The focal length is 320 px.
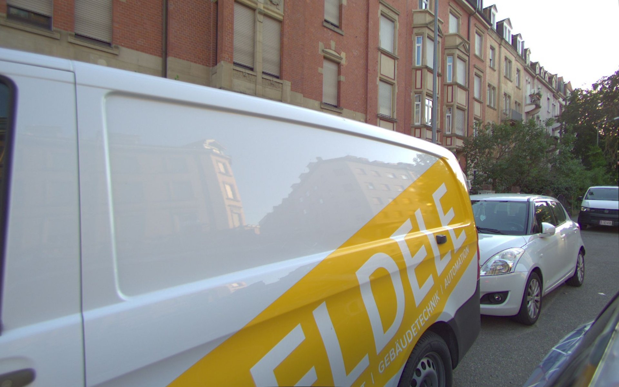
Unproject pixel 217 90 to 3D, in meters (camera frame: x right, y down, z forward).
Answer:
(-0.36, -0.38, 1.29)

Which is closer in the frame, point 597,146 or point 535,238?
point 535,238

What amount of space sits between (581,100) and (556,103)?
33.1 ft

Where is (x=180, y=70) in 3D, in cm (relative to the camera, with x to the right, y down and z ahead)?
(-41, -37, 104)

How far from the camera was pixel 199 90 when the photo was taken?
1133mm

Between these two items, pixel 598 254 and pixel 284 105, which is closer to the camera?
pixel 284 105

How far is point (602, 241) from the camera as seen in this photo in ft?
32.5

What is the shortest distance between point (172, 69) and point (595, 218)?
18004 millimetres

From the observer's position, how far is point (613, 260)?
23.6ft

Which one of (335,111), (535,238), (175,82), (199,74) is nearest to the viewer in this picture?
(199,74)

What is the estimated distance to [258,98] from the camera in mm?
1340

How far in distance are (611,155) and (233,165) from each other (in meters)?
46.9

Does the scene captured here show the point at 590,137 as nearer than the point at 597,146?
No

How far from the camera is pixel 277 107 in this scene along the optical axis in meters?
1.61

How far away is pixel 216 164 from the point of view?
3.71 ft

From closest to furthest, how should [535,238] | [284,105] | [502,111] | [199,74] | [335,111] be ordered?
[199,74]
[284,105]
[335,111]
[535,238]
[502,111]

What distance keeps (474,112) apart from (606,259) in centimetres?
2089

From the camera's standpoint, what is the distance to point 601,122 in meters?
33.0

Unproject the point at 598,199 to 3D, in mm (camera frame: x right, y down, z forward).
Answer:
(12772, 384, 13932)

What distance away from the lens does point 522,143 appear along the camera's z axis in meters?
15.2

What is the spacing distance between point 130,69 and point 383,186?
4.11 ft

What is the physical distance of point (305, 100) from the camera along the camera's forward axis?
1424 mm

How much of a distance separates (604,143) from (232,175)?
4580 centimetres
